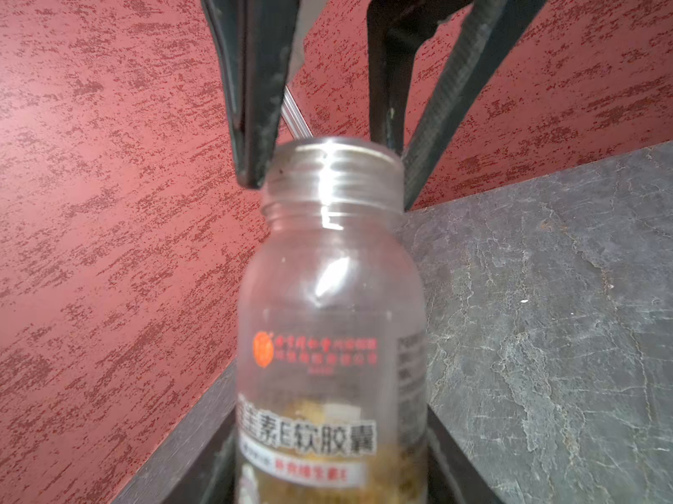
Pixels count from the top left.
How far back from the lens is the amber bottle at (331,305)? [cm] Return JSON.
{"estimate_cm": 5.9}
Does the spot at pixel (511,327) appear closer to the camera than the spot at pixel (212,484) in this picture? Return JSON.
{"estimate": false}
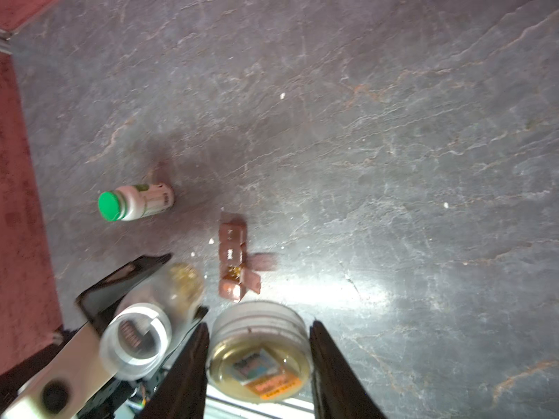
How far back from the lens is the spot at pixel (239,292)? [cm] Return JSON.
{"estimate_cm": 36.2}
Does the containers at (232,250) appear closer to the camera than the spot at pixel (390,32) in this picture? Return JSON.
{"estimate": false}
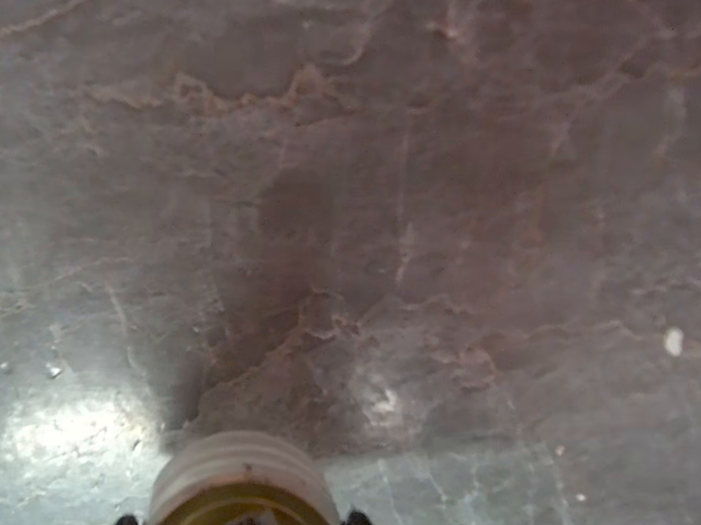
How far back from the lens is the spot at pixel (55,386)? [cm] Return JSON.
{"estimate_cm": 9.4}
